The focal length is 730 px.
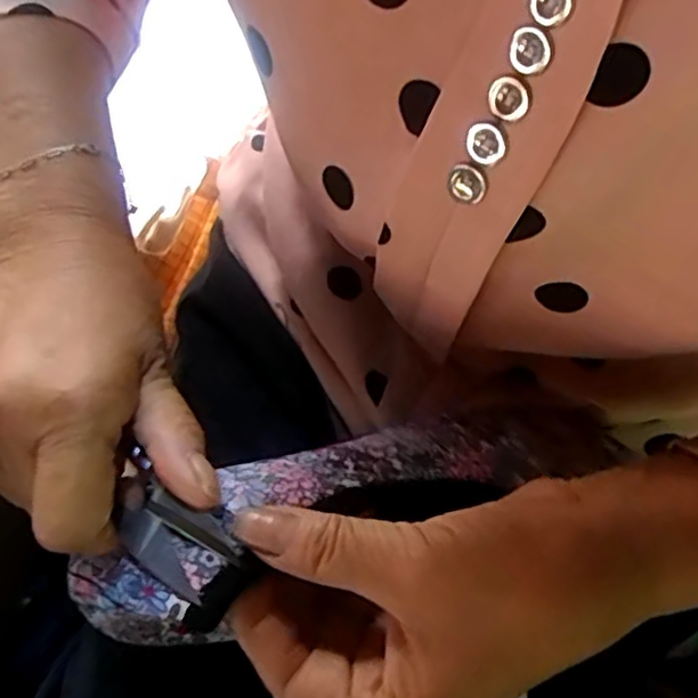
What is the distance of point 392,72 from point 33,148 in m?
0.140

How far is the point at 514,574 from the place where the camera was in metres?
0.196

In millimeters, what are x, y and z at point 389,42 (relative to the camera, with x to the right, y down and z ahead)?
(12, -92, 220)

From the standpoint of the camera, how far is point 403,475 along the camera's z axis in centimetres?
26.1

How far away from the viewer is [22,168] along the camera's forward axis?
270 millimetres

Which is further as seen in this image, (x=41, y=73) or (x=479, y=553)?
(x=41, y=73)

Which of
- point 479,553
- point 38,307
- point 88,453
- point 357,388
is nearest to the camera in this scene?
point 479,553

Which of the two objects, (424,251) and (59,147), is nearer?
(424,251)

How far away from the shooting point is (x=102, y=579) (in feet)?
0.792

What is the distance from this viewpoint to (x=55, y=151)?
272mm

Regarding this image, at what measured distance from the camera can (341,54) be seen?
0.752 ft

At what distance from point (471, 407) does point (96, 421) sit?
6.52 inches

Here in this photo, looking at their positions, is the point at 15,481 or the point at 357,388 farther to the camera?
the point at 357,388

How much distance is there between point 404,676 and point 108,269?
0.163 m

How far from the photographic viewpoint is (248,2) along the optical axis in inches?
9.82

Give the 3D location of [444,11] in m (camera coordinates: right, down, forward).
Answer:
(0.027, -0.094, 0.204)

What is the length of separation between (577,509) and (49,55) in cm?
25.6

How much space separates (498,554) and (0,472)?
0.531ft

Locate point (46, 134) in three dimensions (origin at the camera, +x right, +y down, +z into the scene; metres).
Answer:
(-0.114, -0.081, 0.276)

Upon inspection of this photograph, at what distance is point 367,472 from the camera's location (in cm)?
25.8

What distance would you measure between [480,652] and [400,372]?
15.6 cm

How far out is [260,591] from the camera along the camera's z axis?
0.752 ft

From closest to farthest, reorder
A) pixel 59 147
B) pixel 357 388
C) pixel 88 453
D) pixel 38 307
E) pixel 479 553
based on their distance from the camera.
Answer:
pixel 479 553 < pixel 88 453 < pixel 38 307 < pixel 59 147 < pixel 357 388
